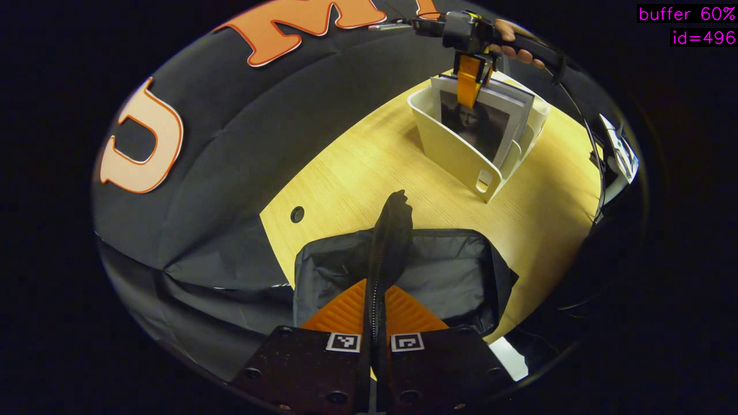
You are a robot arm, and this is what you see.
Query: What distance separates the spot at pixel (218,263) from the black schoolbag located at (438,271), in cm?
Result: 85.2
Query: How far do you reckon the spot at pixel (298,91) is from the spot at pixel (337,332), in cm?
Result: 50.7
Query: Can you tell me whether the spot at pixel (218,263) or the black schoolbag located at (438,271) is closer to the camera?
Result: black schoolbag located at (438,271)
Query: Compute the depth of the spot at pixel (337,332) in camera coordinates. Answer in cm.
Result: 7.4
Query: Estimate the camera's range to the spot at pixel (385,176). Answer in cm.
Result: 48.2
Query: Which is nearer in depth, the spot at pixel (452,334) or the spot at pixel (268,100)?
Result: spot at pixel (452,334)
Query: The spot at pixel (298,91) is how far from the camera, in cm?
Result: 33.6
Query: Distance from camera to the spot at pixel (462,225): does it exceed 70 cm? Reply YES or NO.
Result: NO
